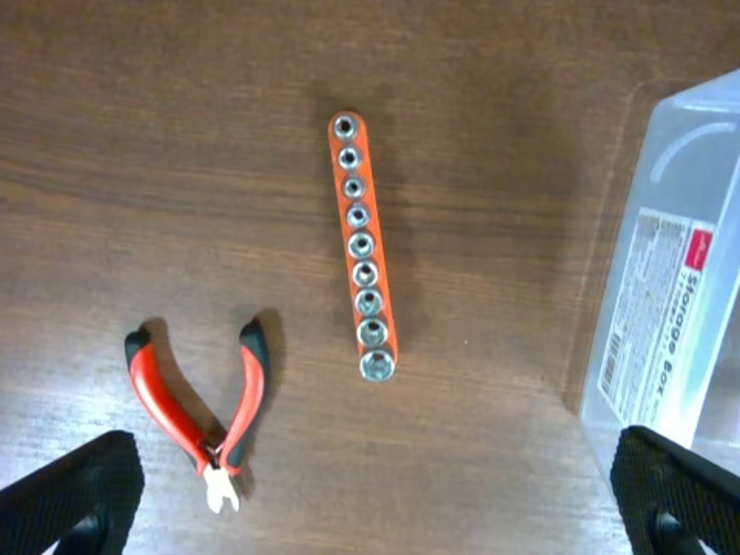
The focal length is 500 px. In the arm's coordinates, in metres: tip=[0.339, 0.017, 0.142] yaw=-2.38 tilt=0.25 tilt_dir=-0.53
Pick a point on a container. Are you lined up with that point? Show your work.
Container: at (737, 198)
Spot straight below the gripper: (401, 283)
Gap right in the image ≈ 0.096 m
Gap up in the image ≈ 0.048 m
Image right, in the arm's axes = (cos(yaw), sin(yaw)) = (cos(-2.38), sin(-2.38)) = (-0.724, -0.690)
Image up, in the arm's axes = (-sin(yaw), cos(yaw)) = (0.690, -0.724)
Move = gap right × image right + gap up × image up = 0.096 × (-0.724, -0.690) + 0.048 × (0.690, -0.724) = (-0.036, -0.101) m
New position = tip + move = (0.339, 0.017) + (-0.036, -0.101) = (0.303, -0.084) m
Length of the move = √((-0.036)² + (-0.101)²) = 0.107 m
Lined up (within 0.02 m)? 0.107 ≥ 0.02, so no
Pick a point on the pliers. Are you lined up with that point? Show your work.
Pliers: at (216, 461)
Spot straight below the gripper: (401, 283)
Gap right in the image ≈ -0.094 m
Gap up in the image ≈ -0.096 m
Image right, in the arm's axes = (cos(yaw), sin(yaw)) = (cos(-2.38), sin(-2.38)) = (-0.724, -0.690)
Image up, in the arm's axes = (-sin(yaw), cos(yaw)) = (0.690, -0.724)
Move = gap right × image right + gap up × image up = -0.094 × (-0.724, -0.690) + (-0.096) × (0.690, -0.724) = (0.002, 0.134) m
New position = tip + move = (0.339, 0.017) + (0.002, 0.134) = (0.341, 0.151) m
Length of the move = √(0.002² + 0.134²) = 0.134 m
Lined up (within 0.02 m)? 0.134 ≥ 0.02, so no
